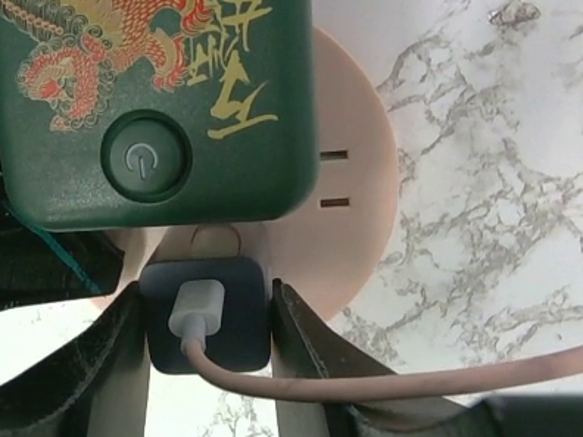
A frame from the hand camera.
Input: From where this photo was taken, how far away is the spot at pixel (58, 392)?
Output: It's 7.7 cm away.
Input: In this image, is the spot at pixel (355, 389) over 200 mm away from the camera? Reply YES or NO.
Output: NO
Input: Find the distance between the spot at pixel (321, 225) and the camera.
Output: About 15.5 cm from the camera.
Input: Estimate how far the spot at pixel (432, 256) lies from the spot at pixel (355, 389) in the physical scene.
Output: Just about 11.5 cm.
